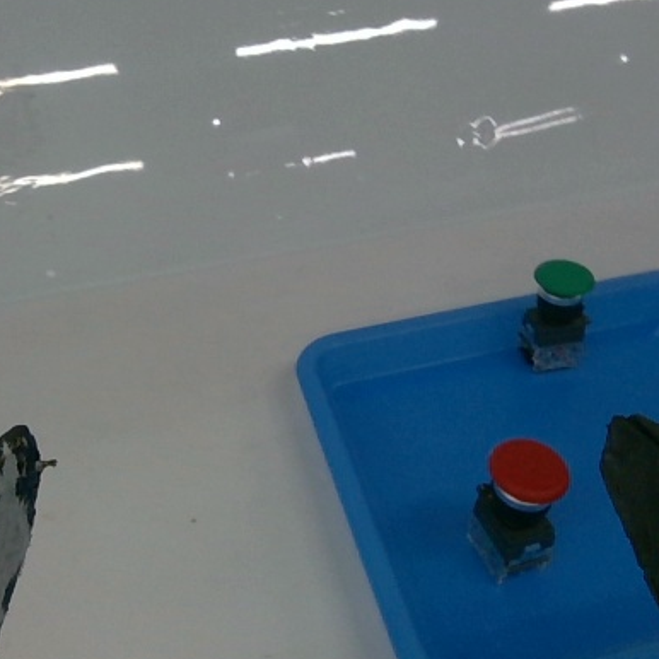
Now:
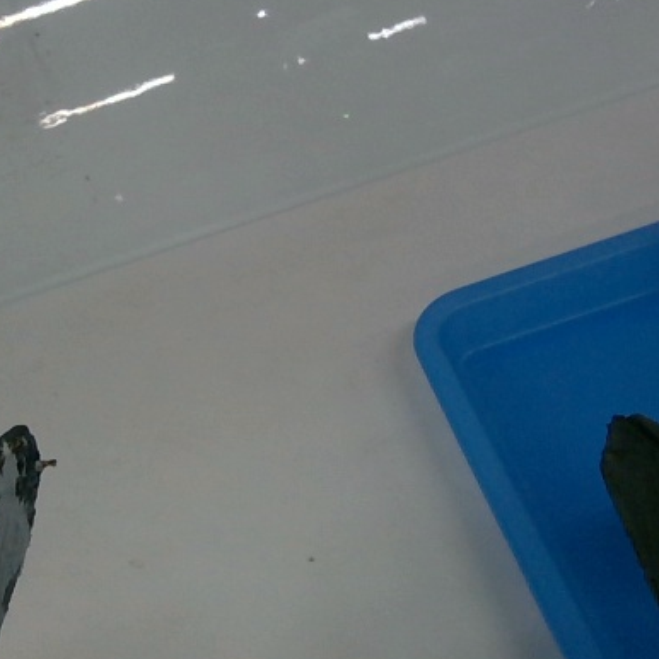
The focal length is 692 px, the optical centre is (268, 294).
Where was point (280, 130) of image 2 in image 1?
[216, 204]
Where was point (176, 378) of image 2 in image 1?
[103, 384]
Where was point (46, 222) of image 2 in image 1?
[8, 250]
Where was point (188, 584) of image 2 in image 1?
[93, 534]
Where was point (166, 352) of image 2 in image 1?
[96, 364]
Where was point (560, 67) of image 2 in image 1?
[439, 190]
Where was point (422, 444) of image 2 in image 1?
[294, 446]
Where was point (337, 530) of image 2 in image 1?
[219, 501]
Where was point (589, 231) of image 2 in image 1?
[443, 310]
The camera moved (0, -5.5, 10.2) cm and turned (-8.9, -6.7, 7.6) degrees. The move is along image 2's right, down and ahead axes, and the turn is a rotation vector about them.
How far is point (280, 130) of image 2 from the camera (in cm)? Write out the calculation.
In image 1: (216, 204)
Lens distortion: small
Without the rotation = (216, 204) rotated by (8.9, 6.7, -7.6) degrees = (278, 95)
Disparity in y = 95 − 130 = -35 px
Pixels from centre = 95 − 294 = -199 px
Depth = (focal length × move down − pixels from centre × move ahead) / disparity = (692 × (-5.5) − (-199) × 10.2) / (-35) = (-3806 − (-2029.8)) / (-35) = -1776.2 / (-35) = 50.7 cm
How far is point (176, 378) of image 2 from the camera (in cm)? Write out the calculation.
In image 1: (103, 384)
Lens distortion: small
Without the rotation = (103, 384) rotated by (8.9, 6.7, -7.6) degrees = (194, 291)
Disparity in y = 291 − 378 = -87 px
Pixels from centre = 291 − 294 = -3 px
Depth = (focal length × move down − pixels from centre × move ahead) / disparity = (692 × (-5.5) − (-3) × 10.2) / (-87) = (-3806 − (-30.6)) / (-87) = -3775.4 / (-87) = 43.4 cm
